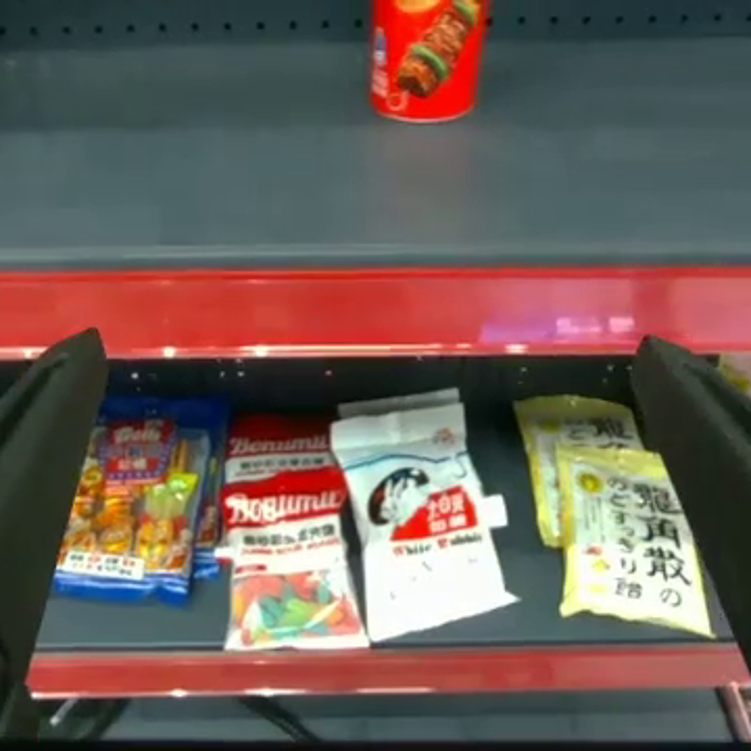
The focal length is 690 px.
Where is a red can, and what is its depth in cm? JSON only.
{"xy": [428, 30], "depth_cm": 38.4}
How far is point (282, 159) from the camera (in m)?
0.388
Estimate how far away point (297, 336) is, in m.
0.315
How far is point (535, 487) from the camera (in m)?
0.725
